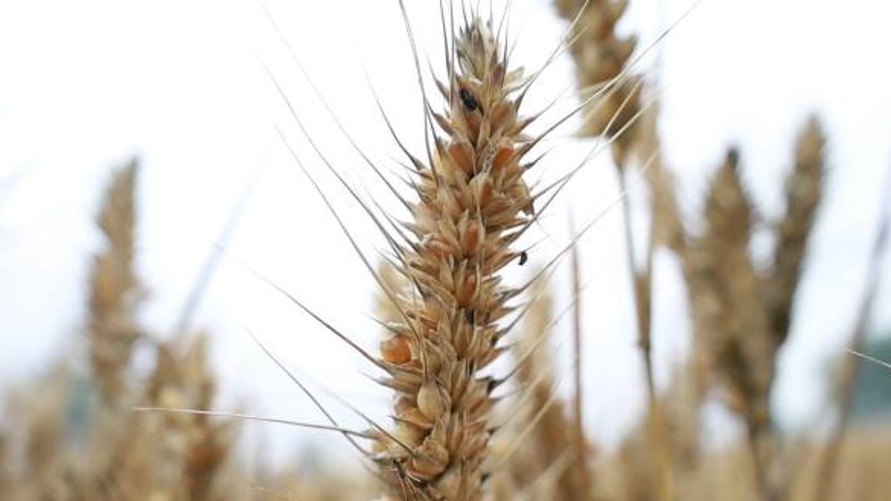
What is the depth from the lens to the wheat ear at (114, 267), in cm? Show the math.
Edges: (114, 171), (113, 406)
True size across the line of sight: about 6.4 cm
Size in the image = sqrt((114 - 113)^2 + (406 - 171)^2) = 235 px
Focal length: about 1610 px
Depth = focal length * true size / size in the image = 1610 * 6.4 / 235 = 43.8 cm
